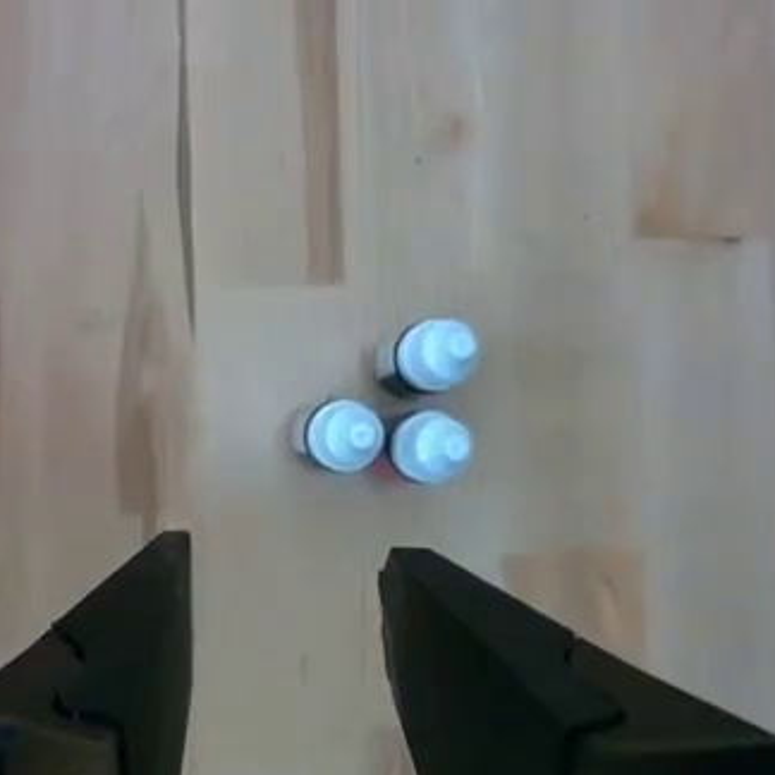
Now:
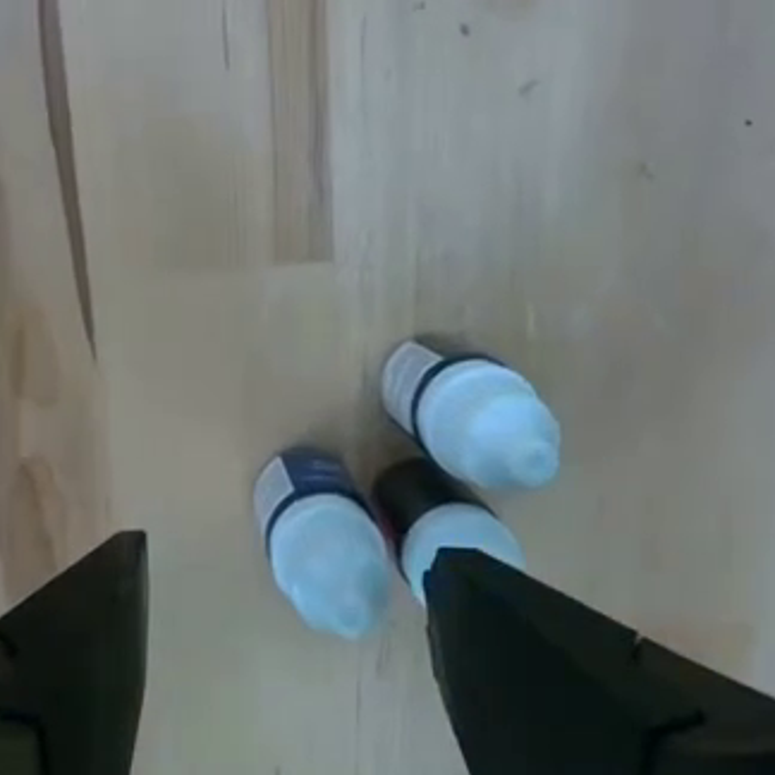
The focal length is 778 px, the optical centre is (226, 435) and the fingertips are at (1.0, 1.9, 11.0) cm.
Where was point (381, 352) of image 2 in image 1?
[374, 342]
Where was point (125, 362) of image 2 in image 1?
[212, 340]
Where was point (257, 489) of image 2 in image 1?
[294, 427]
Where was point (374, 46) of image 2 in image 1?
[367, 167]
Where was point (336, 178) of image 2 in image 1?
[346, 237]
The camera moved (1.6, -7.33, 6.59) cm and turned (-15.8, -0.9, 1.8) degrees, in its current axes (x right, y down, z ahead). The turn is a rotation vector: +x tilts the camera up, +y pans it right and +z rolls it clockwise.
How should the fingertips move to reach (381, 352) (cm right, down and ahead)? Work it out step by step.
Match in image 1: (374, 342)
Lens distortion: small
With the camera's turn undone = (374, 342) rotated by (15.8, 0.9, -1.8) degrees = (392, 105)
Parallax in y = 105 - 352 = -247 px
Pixels from centre = 105 - 435 = -330 px
Depth = (focal length * move down - pixels from centre * move ahead) / parallax = (778 * (-7.33) - (-330) * 6.59) / (-247) = (-5702.74 - (-2174.7)) / (-247) = -3528.04 / (-247) = 14.3 cm
Right of the camera = (x - centre x) * depth / focal length = (381 - 226) * 14.3 / 778 = 2.8 cm
Down from the camera = (y - centre y) * depth / focal length = (352 - 435) * 14.3 / 778 = -1.5 cm
Offset = (right, down, depth) - fingertips = (2.8, -1.5, 14.3) - (1.0, 1.9, 11.0) = (1.8, -3.4, 3.3) cm
Between the fingers? no
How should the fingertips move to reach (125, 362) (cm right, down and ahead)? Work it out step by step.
Match in image 1: (212, 340)
Lens distortion: small
With the camera's turn undone = (212, 340) rotated by (15.8, 0.9, -1.8) degrees = (217, 109)
Parallax in y = 109 - 362 = -253 px
Pixels from centre = 109 - 435 = -326 px
Depth = (focal length * move down - pixels from centre * move ahead) / parallax = (778 * (-7.33) - (-326) * 6.59) / (-253) = (-5702.74 - (-2148.34)) / (-253) = -3554.4 / (-253) = 14.0 cm
Right of the camera = (x - centre x) * depth / focal length = (125 - 226) * 14.0 / 778 = -1.8 cm
Down from the camera = (y - centre y) * depth / focal length = (362 - 435) * 14.0 / 778 = -1.3 cm
Offset = (right, down, depth) - fingertips = (-1.8, -1.3, 14.0) - (1.0, 1.9, 11.0) = (-2.8, -3.2, 3.0) cm
Between the fingers? no
